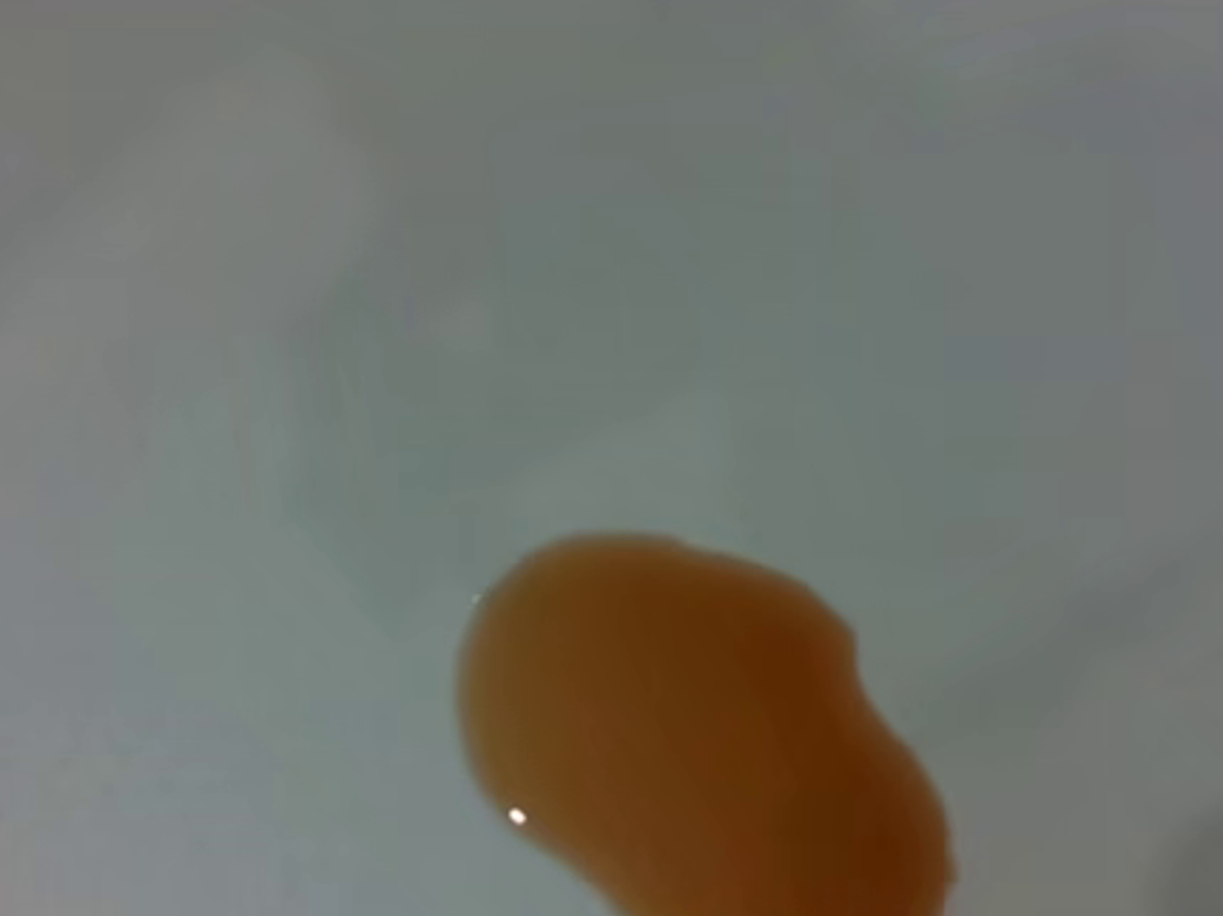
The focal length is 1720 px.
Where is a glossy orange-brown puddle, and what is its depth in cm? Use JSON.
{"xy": [672, 723], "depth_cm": 24.5}
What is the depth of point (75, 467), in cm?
26.0
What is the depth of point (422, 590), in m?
0.253
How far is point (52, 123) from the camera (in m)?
0.271
